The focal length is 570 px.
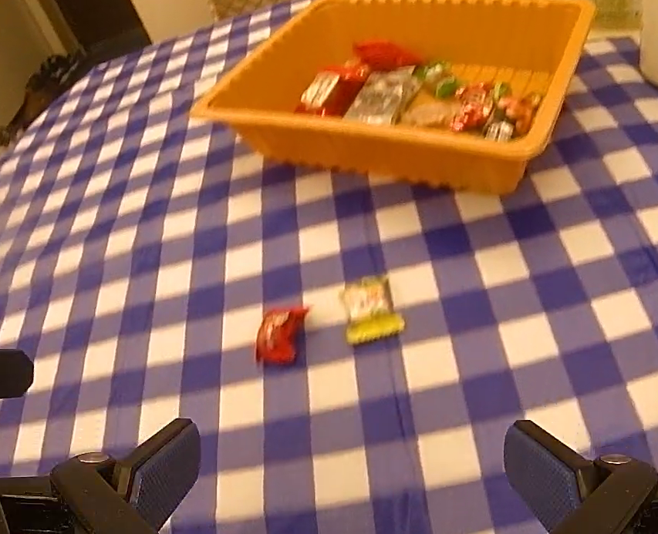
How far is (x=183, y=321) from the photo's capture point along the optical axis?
1.239 feet

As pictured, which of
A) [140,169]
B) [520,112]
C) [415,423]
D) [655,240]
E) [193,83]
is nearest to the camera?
[415,423]

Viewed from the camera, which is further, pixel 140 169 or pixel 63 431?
pixel 140 169

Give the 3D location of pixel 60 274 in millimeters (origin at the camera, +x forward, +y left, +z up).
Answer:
(455, 229, -5)

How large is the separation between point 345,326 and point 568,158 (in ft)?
0.644

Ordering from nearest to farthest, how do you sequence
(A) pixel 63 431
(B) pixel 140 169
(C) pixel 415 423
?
(C) pixel 415 423
(A) pixel 63 431
(B) pixel 140 169

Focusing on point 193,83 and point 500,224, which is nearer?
point 500,224

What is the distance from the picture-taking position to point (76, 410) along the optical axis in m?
0.355

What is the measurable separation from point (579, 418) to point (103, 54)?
3.292 m

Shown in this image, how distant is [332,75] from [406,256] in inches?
7.42

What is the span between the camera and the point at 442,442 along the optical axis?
0.894 ft

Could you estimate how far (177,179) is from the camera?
0.491 metres

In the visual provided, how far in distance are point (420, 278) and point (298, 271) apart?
81 mm

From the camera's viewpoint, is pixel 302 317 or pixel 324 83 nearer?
pixel 302 317

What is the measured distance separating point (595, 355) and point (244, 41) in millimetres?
550

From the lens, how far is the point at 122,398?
0.349 metres

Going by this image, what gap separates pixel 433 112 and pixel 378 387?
0.226 metres

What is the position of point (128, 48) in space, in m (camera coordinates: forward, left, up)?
(2.888, 1.107, 1.204)

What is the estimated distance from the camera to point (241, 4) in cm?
119.8

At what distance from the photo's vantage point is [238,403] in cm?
32.2

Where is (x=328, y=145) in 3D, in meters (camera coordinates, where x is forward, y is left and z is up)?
(0.403, 0.001, 0.086)

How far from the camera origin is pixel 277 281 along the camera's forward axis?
1.236ft

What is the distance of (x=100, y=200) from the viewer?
20.09 inches
